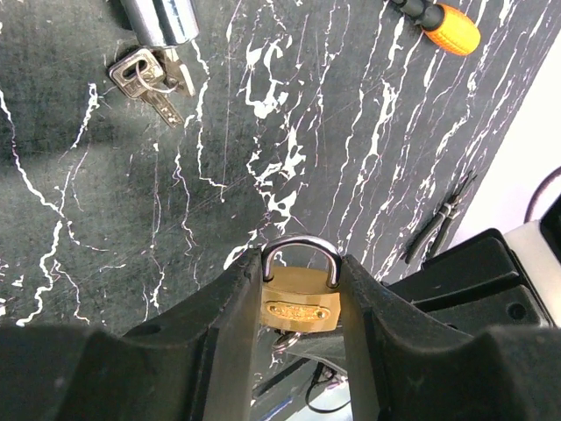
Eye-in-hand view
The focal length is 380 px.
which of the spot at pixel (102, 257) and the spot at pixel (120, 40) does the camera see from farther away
the spot at pixel (102, 257)
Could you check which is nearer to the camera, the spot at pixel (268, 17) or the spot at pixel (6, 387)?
the spot at pixel (6, 387)
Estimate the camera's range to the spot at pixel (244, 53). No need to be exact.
188 millimeters
